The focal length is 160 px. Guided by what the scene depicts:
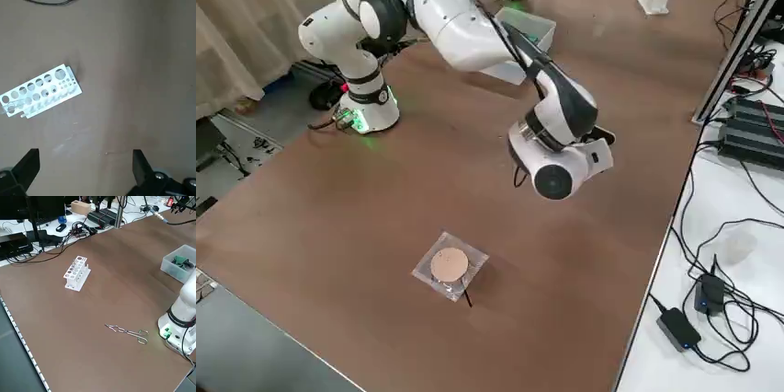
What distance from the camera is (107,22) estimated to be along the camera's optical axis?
52.0cm

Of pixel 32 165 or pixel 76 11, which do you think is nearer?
pixel 32 165

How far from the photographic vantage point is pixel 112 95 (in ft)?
1.81

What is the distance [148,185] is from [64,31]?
53.4cm

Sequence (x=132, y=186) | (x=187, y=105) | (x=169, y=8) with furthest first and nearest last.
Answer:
(x=132, y=186)
(x=187, y=105)
(x=169, y=8)

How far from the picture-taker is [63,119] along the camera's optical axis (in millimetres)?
564

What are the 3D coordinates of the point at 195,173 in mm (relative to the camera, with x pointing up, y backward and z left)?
(-281, -584, -361)

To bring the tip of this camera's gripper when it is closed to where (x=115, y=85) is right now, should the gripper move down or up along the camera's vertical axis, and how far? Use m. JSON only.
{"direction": "up", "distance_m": 0.096}

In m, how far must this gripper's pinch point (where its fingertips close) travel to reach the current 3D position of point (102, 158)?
0.46

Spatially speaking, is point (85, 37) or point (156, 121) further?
point (156, 121)

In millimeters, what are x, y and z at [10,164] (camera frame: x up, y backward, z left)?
(-252, -588, 333)

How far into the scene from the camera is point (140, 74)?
0.54 m

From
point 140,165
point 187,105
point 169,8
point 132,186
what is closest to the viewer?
point 140,165

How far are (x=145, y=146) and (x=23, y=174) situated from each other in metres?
0.53

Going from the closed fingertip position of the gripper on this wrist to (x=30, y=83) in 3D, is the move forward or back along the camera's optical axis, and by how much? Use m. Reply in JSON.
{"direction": "forward", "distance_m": 0.296}

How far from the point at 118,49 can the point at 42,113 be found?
0.34 meters

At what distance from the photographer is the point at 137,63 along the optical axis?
0.54 meters

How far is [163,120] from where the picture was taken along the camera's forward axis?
0.56 meters

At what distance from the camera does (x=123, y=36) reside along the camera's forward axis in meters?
0.53

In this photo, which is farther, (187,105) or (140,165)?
(187,105)

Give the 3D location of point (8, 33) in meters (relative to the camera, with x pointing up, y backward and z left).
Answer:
(0.217, -0.528, 0.304)

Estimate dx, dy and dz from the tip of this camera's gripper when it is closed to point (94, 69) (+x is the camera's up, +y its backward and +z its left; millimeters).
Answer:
(149, -385, 0)

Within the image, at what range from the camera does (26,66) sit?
54.1cm

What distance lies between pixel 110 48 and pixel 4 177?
0.50m

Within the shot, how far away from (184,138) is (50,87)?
0.49 meters

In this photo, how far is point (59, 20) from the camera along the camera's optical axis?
521 millimetres

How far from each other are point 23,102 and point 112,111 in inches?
11.43
